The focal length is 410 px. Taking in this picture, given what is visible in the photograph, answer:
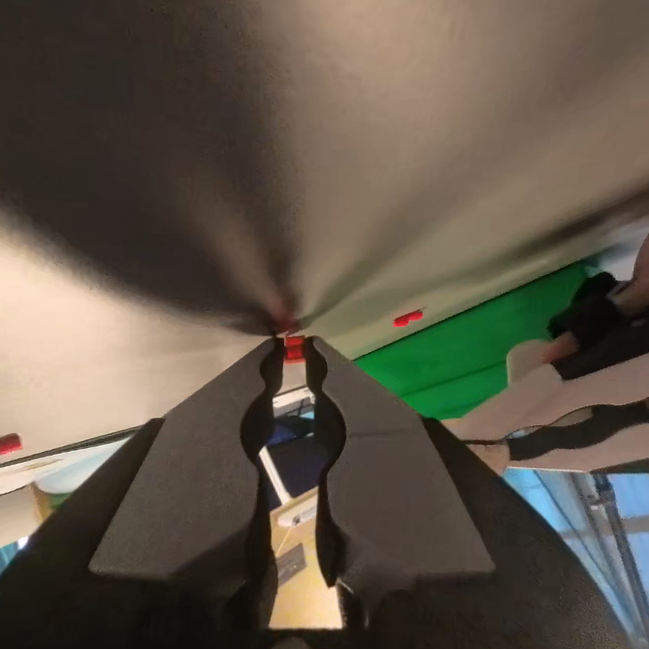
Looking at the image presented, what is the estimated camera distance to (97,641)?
48 mm

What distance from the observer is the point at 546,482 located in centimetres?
266.2

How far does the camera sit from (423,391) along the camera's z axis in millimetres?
380

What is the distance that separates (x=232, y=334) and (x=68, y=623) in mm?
84

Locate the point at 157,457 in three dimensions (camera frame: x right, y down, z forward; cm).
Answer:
(-3.5, 2.8, 8.0)

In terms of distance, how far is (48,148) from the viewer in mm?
37

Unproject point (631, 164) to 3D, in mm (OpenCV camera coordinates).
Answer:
(80, -40, 121)

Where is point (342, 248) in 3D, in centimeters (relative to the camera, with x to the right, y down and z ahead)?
(0.3, -1.5, 9.2)

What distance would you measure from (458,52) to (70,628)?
8.5cm

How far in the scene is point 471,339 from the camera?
35.8cm

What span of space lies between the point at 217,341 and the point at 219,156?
3.36 inches

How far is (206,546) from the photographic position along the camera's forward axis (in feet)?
0.204

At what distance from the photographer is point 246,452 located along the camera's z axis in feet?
0.283

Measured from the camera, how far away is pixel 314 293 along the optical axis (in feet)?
0.388

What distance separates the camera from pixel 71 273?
57mm

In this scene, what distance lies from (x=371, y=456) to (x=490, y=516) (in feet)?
0.078
